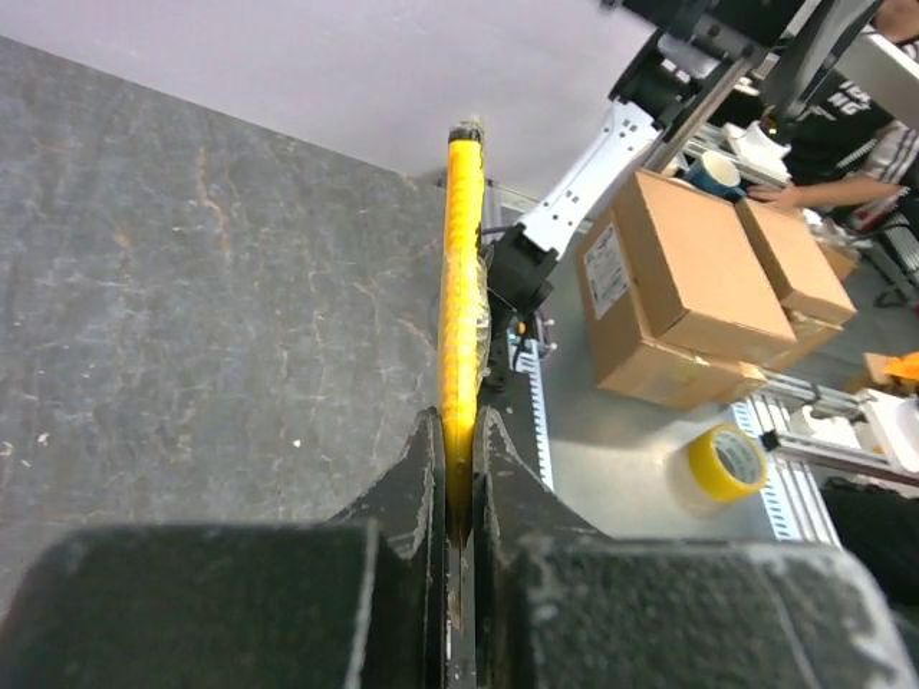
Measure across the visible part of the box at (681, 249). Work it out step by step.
Actual span ≈ 29.0 cm
Edges: (645, 172), (734, 359)
Apparent span = √((734 - 645)² + (359 - 172)²) = 207 px
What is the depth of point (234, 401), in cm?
54.3
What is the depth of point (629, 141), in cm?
60.3
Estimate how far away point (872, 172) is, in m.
1.343
